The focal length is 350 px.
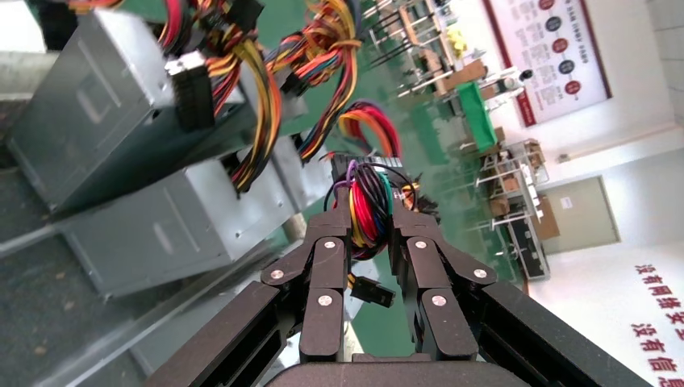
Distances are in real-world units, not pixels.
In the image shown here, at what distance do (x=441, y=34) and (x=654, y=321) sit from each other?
542.2cm

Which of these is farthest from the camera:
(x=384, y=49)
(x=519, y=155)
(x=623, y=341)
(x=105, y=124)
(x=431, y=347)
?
(x=519, y=155)

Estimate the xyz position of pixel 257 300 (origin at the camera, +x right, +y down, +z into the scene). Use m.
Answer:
(-0.023, 0.027, 0.093)

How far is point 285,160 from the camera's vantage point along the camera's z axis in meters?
0.287

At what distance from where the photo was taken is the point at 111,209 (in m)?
0.239

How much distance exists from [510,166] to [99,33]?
746.6 centimetres

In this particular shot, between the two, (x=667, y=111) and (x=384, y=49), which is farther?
(x=667, y=111)

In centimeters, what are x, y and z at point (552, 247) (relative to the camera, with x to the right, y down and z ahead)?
(417.6, 100.2, 702.6)

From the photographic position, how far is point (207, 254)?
0.220 meters

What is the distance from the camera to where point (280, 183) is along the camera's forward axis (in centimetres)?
27.8

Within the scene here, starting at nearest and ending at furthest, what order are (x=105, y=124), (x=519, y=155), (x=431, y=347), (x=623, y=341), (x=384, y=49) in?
(x=431, y=347) → (x=105, y=124) → (x=384, y=49) → (x=623, y=341) → (x=519, y=155)

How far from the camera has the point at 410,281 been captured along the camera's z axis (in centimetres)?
10.8

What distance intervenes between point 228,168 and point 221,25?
0.093 m

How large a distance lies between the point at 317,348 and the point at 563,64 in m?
7.783

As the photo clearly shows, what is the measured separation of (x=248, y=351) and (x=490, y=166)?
7.418 metres

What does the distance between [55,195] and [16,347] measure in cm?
10.5

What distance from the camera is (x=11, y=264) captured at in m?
0.244

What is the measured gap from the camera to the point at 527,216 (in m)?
6.789

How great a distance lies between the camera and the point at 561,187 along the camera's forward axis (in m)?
6.713

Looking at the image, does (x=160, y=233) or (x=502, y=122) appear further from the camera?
(x=502, y=122)

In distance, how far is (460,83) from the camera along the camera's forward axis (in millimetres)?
5076

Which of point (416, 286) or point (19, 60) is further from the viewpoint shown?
point (19, 60)

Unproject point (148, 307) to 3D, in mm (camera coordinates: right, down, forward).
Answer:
(-171, 97, 306)
